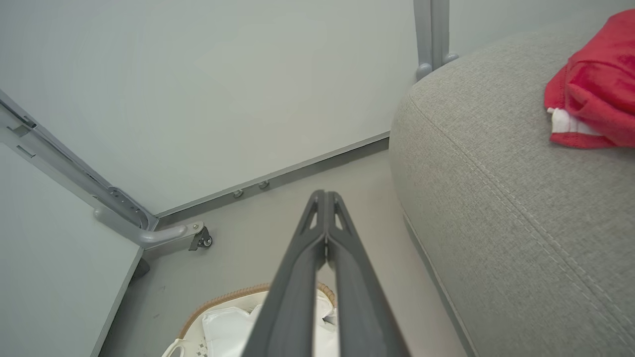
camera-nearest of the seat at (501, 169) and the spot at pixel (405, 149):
The seat at (501, 169)
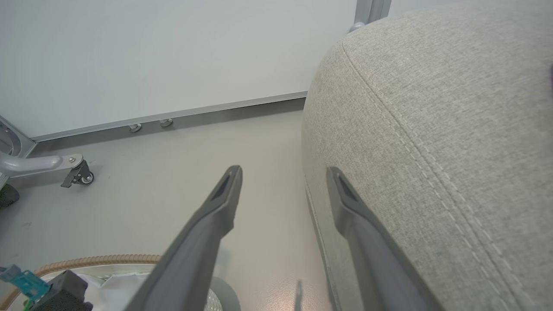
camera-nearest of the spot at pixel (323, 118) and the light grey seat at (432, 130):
The light grey seat at (432, 130)
